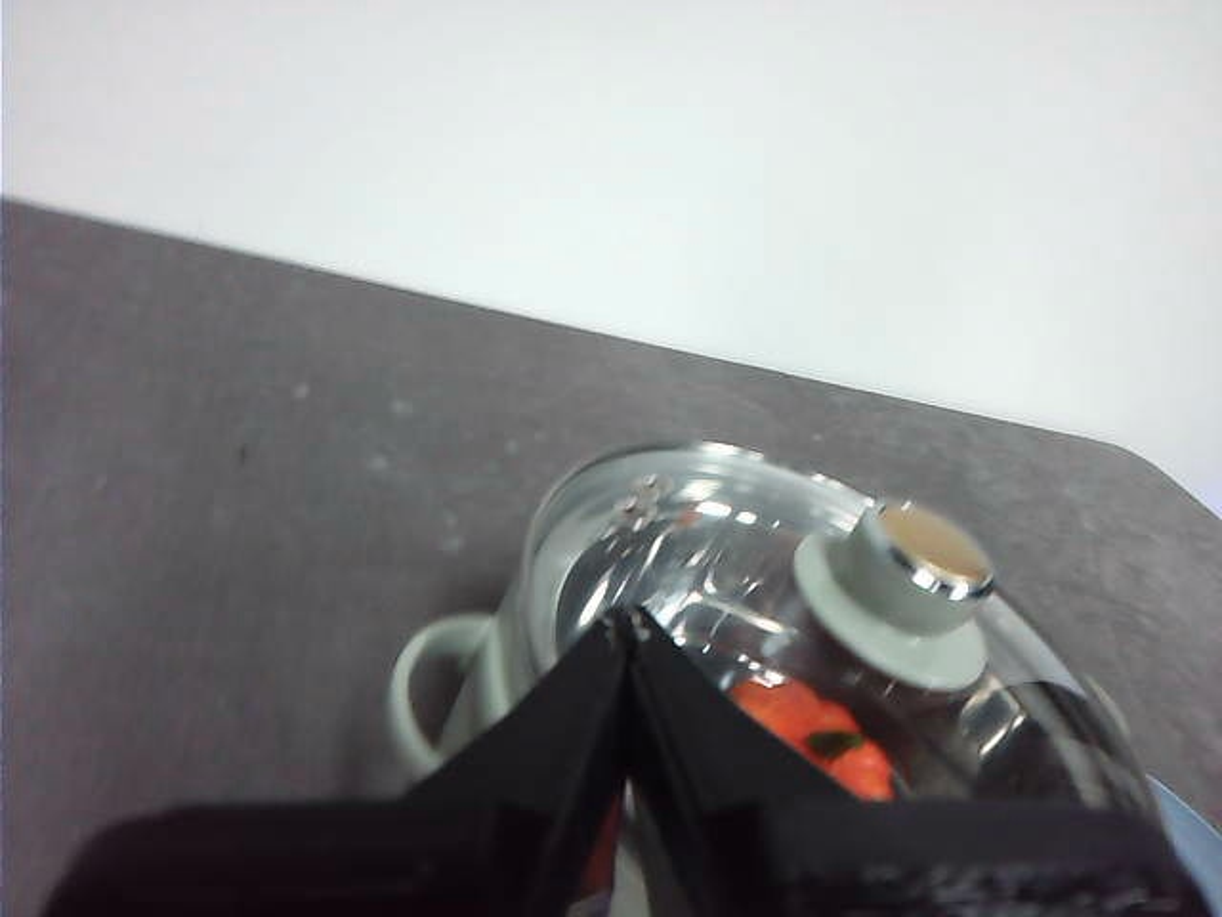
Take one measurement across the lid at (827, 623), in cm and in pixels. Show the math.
True span ~ 24.4 cm
Endpoints: (531, 527), (1110, 715)
Span in the image = sqrt((1110 - 531)**2 + (715 - 527)**2) = 609 px
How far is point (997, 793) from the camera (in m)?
0.34
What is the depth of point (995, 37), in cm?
76.4
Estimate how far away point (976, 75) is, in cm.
78.1
